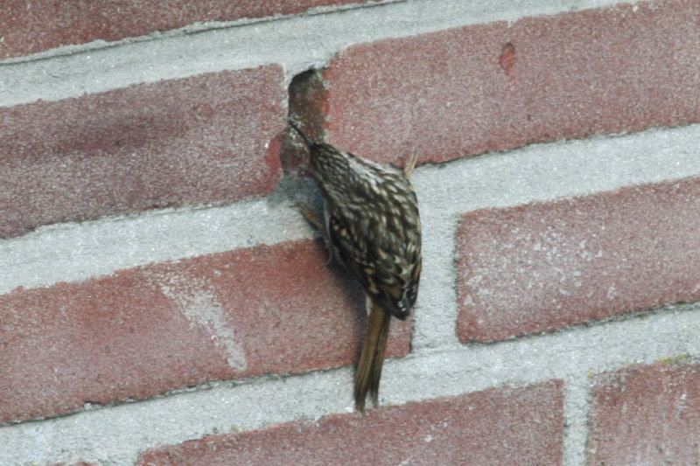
Depth to the red brick located at (402, 434), please.
68.4 cm, roughly.
